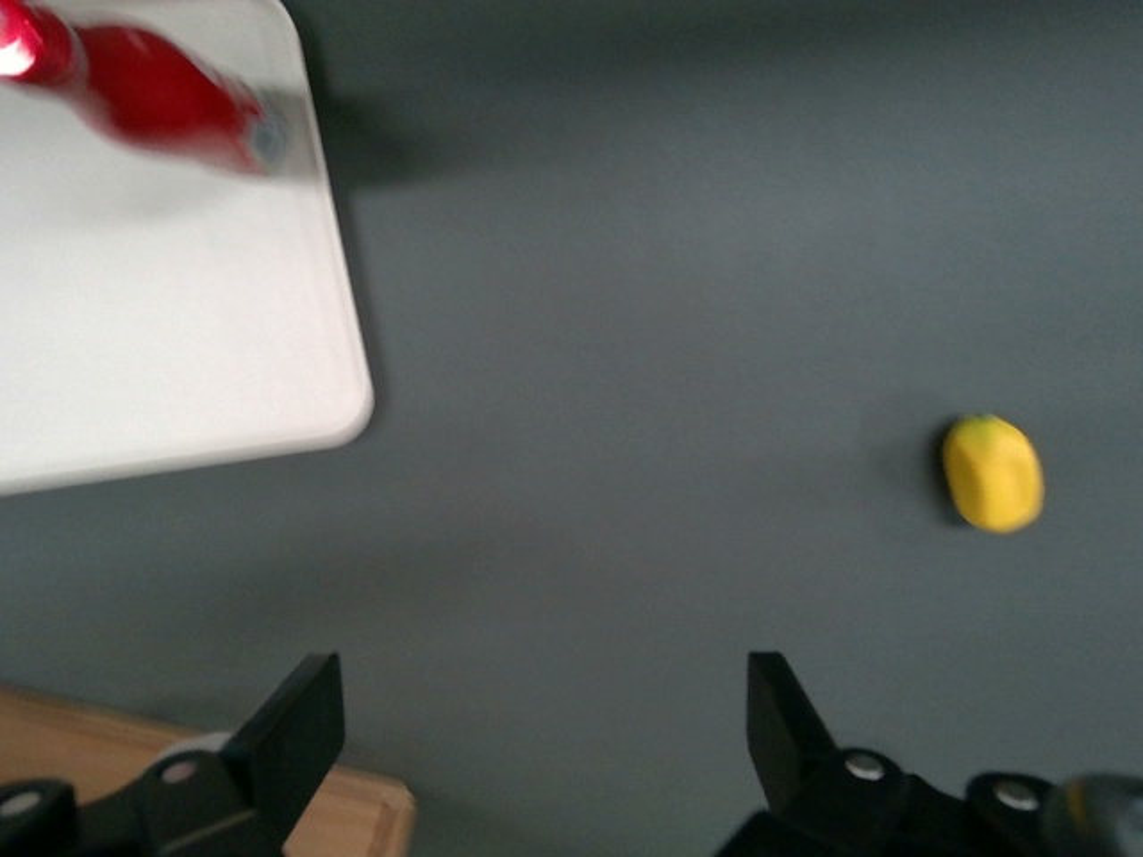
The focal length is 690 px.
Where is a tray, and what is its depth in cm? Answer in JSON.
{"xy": [163, 322], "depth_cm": 41.6}
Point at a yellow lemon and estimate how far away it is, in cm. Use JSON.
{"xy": [992, 472], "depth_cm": 43.6}
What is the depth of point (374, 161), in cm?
40.3
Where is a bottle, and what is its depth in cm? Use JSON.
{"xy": [158, 93], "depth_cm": 27.7}
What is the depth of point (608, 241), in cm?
42.4
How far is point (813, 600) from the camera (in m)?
0.498
